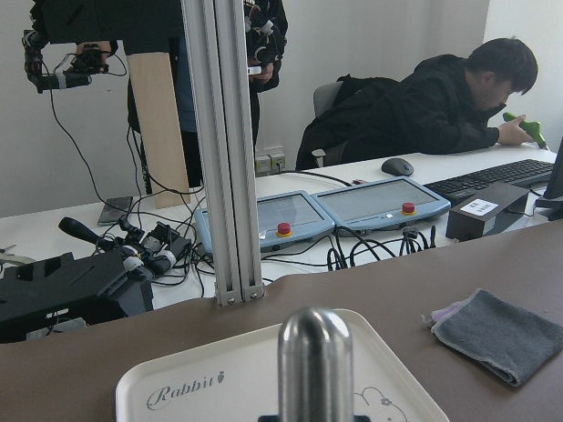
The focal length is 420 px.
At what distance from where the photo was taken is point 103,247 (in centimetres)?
89.9

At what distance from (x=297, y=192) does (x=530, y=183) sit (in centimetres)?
65.0

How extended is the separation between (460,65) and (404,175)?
61.5 cm

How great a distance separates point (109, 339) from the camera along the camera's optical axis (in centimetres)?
54.5

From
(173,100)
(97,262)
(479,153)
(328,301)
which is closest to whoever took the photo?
(328,301)

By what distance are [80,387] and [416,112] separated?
4.492 ft

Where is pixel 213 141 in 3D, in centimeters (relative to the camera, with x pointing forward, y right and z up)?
(50.4, -8.1, 8.3)

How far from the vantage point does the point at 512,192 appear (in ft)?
3.286

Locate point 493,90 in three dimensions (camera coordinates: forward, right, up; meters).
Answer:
(1.542, 0.773, 0.441)

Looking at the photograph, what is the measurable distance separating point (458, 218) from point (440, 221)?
3.56 inches

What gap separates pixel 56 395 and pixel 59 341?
92 millimetres

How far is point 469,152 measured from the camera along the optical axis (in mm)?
1468

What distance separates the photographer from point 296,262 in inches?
33.95

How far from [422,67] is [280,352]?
1716 millimetres

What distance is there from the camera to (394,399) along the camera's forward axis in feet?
1.462

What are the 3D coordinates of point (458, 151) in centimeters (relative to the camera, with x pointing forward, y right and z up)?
(146.4, 61.3, 20.7)

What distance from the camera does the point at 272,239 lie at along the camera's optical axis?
90.9 centimetres

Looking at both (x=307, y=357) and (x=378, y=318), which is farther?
(x=378, y=318)

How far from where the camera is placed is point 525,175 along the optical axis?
118.7 centimetres

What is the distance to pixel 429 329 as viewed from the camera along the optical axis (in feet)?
1.771

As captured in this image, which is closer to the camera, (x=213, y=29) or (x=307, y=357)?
(x=307, y=357)

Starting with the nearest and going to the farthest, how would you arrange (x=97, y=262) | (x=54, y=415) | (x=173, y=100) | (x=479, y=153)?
(x=54, y=415) → (x=97, y=262) → (x=173, y=100) → (x=479, y=153)
